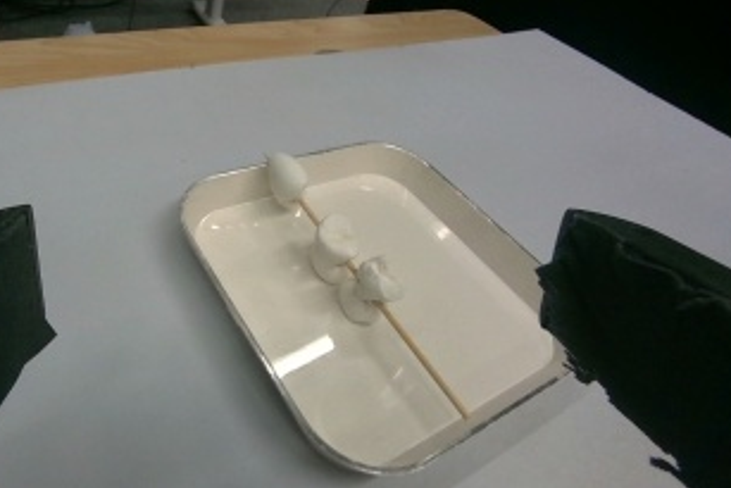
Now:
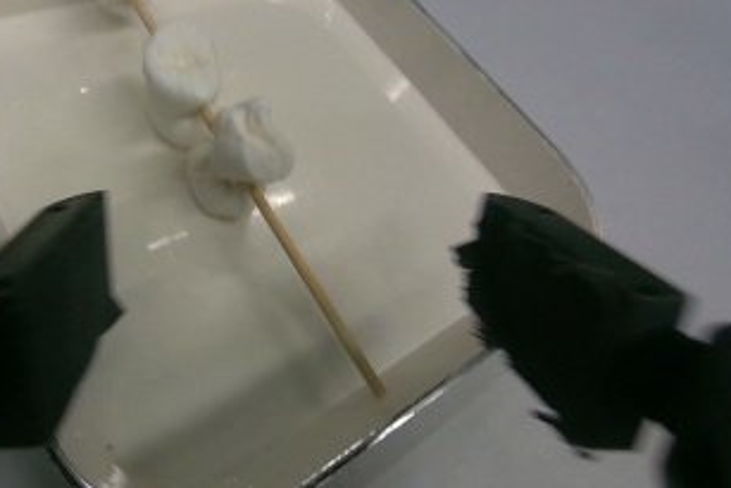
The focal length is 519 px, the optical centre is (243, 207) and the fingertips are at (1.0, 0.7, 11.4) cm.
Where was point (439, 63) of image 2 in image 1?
[478, 227]
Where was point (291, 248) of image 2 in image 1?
[407, 338]
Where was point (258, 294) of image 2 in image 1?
[386, 366]
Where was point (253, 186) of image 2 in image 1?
[381, 304]
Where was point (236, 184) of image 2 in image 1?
[371, 303]
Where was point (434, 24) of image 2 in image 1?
[472, 204]
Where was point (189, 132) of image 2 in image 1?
[338, 274]
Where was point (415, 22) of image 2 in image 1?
[460, 203]
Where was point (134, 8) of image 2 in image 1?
[299, 204]
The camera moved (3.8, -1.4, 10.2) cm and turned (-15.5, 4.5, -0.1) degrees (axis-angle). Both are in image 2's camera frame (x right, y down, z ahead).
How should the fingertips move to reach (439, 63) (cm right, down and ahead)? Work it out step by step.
In image 1: (478, 227)
Lens distortion: small, but the shift is too small to rely on once the turn is undone
Depth ≈ 16.6 cm
Right of the camera = (x - centre x) × depth / focal length = (439 - 243) × 16.6 / 519 = 6.3 cm
Down from the camera = (y - centre y) × depth / focal length = (63 - 207) × 16.6 / 519 = -4.6 cm
Offset = (right, down, depth) - fingertips = (6.3, -4.6, 16.6) - (1.0, 0.7, 11.4) = (5.3, -5.3, 5.2) cm
Between the fingers? no
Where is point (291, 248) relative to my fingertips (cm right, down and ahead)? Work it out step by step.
In image 1: (407, 338)
Lens distortion: small
Without the rotation = (407, 338) rotated by (15.5, -4.5, 0.1) degrees = (359, 194)
Parallax in x = 359 - 291 = 68 px
Pixels from centre = 359 - 243 = 116 px
Depth = (focal length × move right - pixels from centre × move ahead) / parallax = (519 × 3.8 - 116 × 10.2) / 68 = (1972.2 - 1183.2) / 68 = 789 / 68 = 11.6 cm
Right of the camera = (x - centre x) × depth / focal length = (291 - 243) × 11.6 / 519 = 1.1 cm
Down from the camera = (y - centre y) × depth / focal length = (248 - 207) × 11.6 / 519 = 0.9 cm
Offset = (right, down, depth) - fingertips = (1.1, 0.9, 11.6) - (1.0, 0.7, 11.4) = (0.1, 0.2, 0.2) cm
Between the fingers? yes
